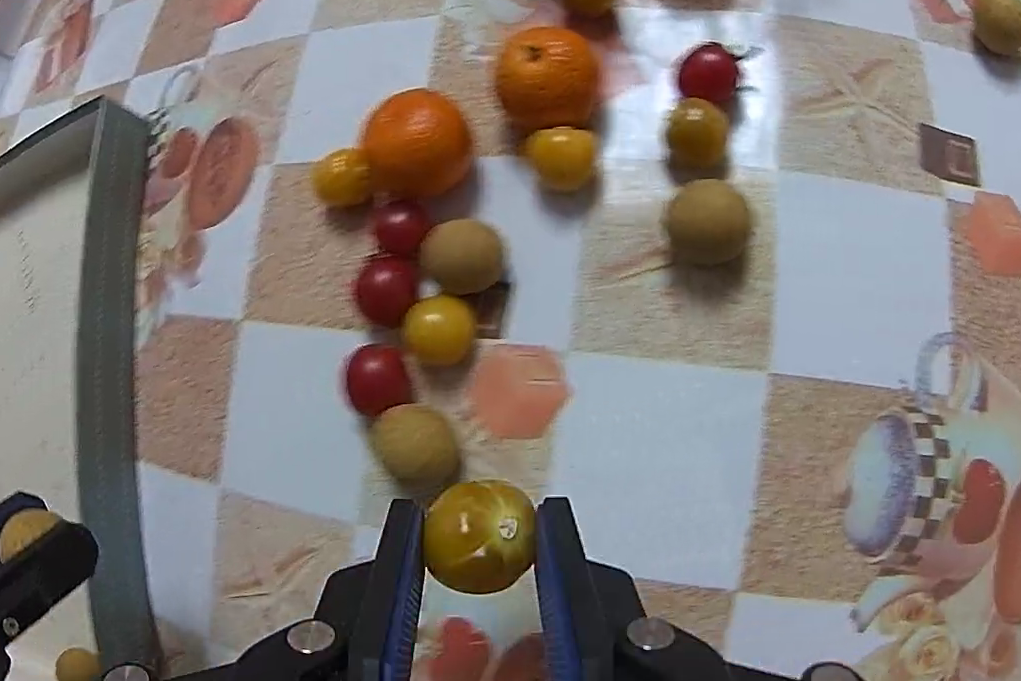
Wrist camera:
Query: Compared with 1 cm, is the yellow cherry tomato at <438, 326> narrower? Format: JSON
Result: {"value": false}
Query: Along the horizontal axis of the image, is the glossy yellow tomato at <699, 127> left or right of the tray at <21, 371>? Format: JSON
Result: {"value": "right"}
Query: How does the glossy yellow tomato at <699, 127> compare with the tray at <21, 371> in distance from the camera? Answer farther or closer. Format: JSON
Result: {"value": "closer"}
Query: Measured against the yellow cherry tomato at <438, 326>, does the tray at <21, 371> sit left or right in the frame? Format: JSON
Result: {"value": "left"}
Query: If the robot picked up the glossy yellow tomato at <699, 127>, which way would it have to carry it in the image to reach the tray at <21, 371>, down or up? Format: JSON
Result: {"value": "down"}
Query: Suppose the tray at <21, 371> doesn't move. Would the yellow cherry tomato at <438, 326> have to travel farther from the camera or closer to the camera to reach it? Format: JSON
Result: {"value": "farther"}
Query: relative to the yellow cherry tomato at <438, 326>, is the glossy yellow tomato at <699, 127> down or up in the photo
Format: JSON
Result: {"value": "up"}
